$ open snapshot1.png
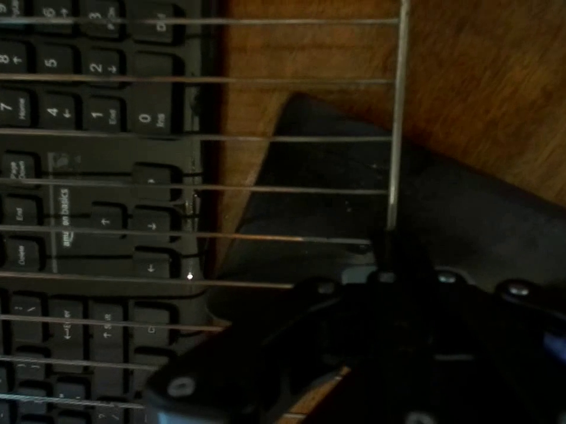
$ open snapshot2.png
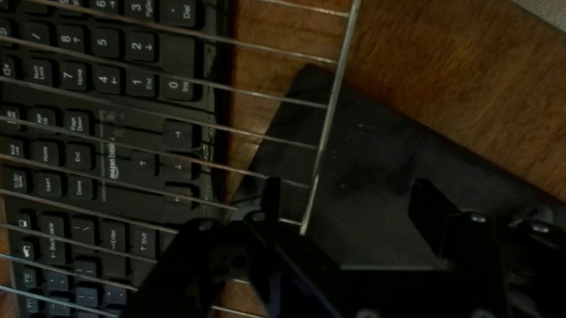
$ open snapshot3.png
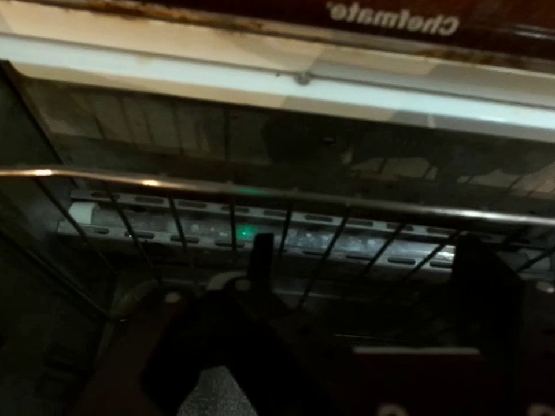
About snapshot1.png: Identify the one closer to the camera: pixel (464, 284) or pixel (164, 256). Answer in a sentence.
Of pixel (464, 284) and pixel (164, 256), the lower depth value goes to pixel (464, 284).
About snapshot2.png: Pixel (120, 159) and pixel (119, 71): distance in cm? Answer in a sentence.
The straight-line distance between pixel (120, 159) and pixel (119, 71) is 5.0 cm.
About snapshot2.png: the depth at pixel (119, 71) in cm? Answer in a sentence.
Relative to the camera, pixel (119, 71) sits at a depth of 17.6 cm.
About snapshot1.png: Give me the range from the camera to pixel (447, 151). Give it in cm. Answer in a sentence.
Looking through the camera, pixel (447, 151) is about 18.4 cm away.
